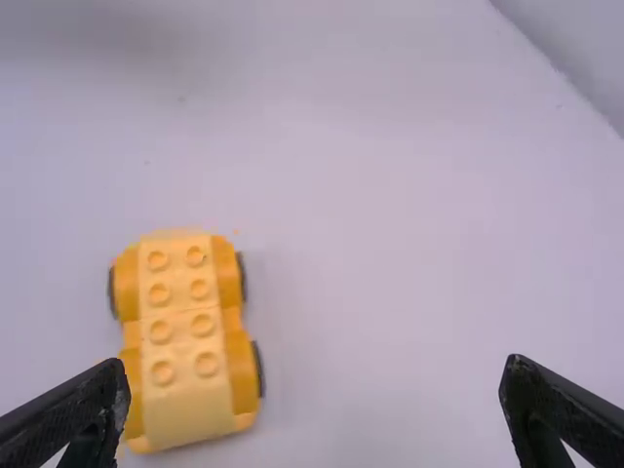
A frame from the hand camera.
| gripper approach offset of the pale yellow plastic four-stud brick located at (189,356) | 4 cm |
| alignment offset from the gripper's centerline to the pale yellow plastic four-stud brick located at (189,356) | left by 5 cm / down by 3 cm |
